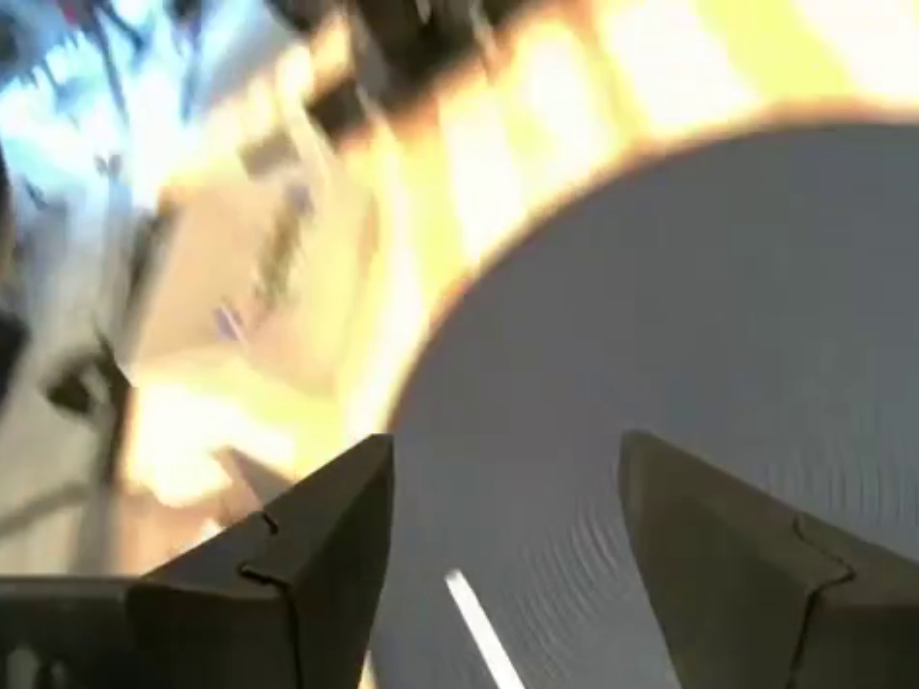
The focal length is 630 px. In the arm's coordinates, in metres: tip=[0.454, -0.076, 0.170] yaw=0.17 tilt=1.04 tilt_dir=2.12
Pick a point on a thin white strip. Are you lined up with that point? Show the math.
Thin white strip: at (498, 660)
Spot straight below the gripper: (732, 620)
Offset right in the picture ~ -0.101 m
Offset up in the picture ~ -0.006 m
Picture right, in the arm's axes = (cos(yaw), sin(yaw)) = (cos(0.17), sin(0.17)) = (0.986, 0.169)
Picture up, in the arm's axes = (-sin(yaw), cos(yaw)) = (-0.169, 0.986)
Move = offset right * picture right + offset up * picture up = -0.101 * (0.986, 0.169) + (-0.006) * (-0.169, 0.986) = (-0.099, -0.023) m
Target = tip + move = (0.454, -0.076) + (-0.099, -0.023) = (0.355, -0.099) m
Length of the move = sqrt((-0.099)**2 + (-0.023)**2) = 0.102 m
Lined up (within 0.02 m)? 0.102 >= 0.02, so no
